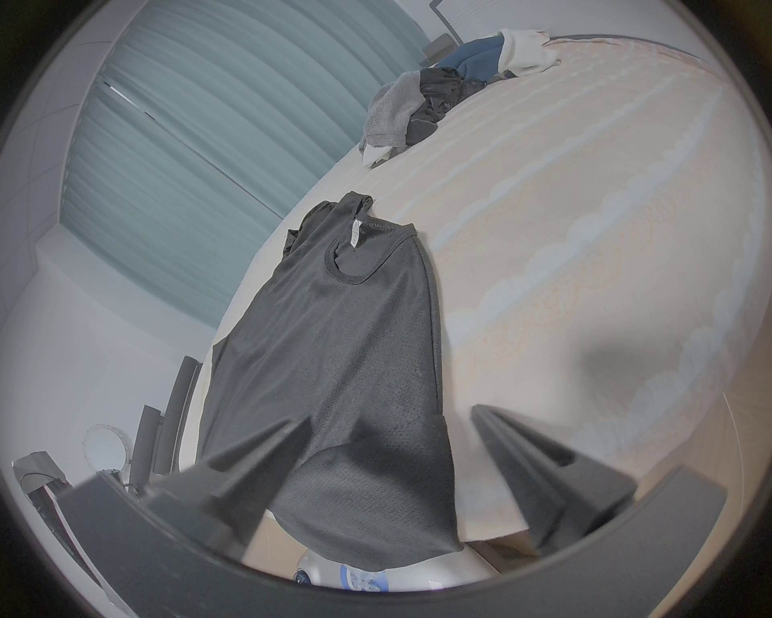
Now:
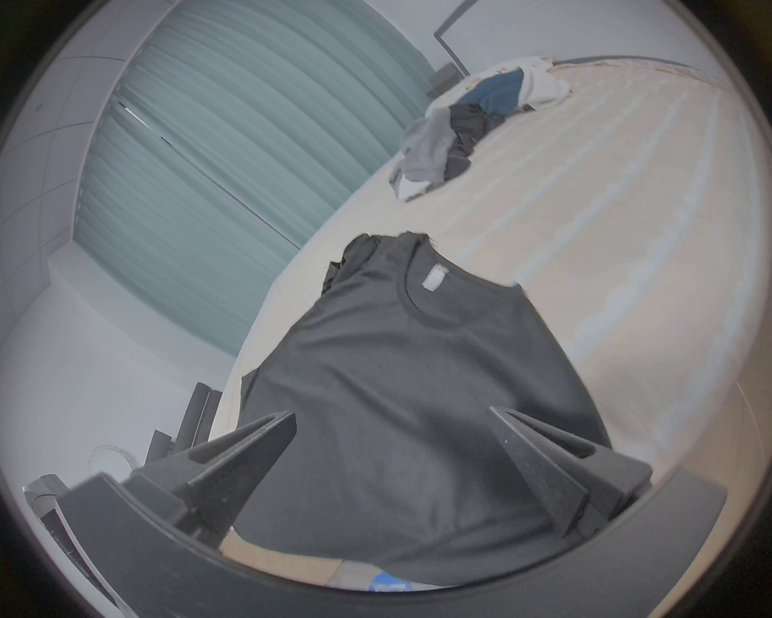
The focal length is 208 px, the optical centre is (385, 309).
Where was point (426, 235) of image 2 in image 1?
[369, 197]
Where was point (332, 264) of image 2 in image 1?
[290, 233]
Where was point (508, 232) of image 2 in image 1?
[444, 190]
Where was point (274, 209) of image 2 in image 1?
[258, 180]
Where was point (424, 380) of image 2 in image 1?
[328, 343]
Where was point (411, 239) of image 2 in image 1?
[356, 200]
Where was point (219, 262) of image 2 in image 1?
[203, 234]
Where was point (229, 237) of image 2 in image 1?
[213, 209]
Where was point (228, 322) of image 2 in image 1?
[213, 295]
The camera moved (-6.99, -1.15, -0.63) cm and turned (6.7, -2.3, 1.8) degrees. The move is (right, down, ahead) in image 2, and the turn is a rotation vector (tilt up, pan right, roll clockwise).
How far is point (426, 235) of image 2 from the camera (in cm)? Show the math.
Same point in image 1: (369, 197)
Lens distortion: small
Corrected for the turn = (369, 197) rotated by (-6.7, 2.3, -1.8) degrees = (375, 227)
Shift in x = 375 - 426 = -51 px
Pixels from centre = 375 - 385 = -10 px
Depth = (focal length * move right - pixels from centre * move ahead) / shift = (208 * (-6.99) - (-10) * (-0.63)) / (-51) = (-1453.92 - 6.3) / (-51) = -1460.22 / (-51) = 28.6 cm
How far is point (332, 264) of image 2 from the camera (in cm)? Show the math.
Same point in image 1: (290, 233)
Lens distortion: too large to triangulate
Estimated depth ~ 41.3 cm
